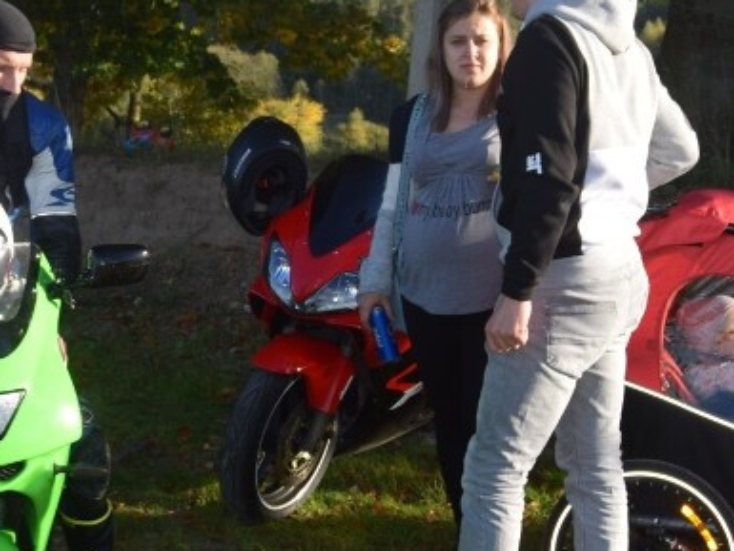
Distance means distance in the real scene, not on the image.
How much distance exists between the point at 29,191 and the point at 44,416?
3.97 feet

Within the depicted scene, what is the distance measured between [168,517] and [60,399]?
2251mm

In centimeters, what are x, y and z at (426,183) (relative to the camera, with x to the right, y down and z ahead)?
(18, -28, 494)

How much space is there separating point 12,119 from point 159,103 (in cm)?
1622

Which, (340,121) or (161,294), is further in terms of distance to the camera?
(340,121)

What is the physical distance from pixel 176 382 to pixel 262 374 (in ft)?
8.34

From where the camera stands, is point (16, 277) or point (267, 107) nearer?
point (16, 277)

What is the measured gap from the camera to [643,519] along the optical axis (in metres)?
4.93

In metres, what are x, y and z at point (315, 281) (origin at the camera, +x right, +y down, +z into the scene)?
(-0.18, 0.02, 5.72)

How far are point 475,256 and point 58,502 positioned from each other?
144cm

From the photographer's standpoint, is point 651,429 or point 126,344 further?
point 126,344

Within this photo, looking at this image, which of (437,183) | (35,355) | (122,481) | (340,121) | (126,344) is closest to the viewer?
(35,355)

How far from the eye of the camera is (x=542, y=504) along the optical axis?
647cm

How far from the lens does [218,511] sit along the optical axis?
6325 millimetres

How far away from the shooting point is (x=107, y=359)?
8.51m

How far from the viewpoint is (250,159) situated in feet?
20.4

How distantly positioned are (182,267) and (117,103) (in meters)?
11.5

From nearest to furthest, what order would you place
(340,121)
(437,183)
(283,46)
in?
1. (437,183)
2. (340,121)
3. (283,46)

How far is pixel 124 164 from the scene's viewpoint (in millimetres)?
10432

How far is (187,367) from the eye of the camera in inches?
329

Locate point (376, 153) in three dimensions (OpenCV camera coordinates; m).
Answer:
(0.06, -0.75, 9.93)

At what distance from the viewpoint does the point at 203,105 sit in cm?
2014

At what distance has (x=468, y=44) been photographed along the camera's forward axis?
4.77 m
